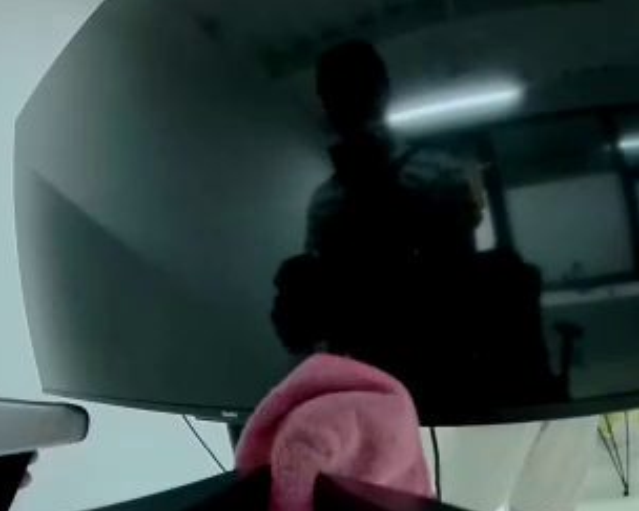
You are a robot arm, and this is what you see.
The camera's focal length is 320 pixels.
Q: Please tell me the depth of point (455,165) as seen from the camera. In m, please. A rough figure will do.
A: About 0.24 metres.
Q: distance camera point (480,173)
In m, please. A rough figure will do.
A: About 0.23 metres from the camera.
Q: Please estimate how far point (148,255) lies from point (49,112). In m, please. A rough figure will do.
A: My estimate is 0.48 metres.
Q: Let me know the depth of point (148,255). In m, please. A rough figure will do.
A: Point (148,255) sits about 0.38 metres away.
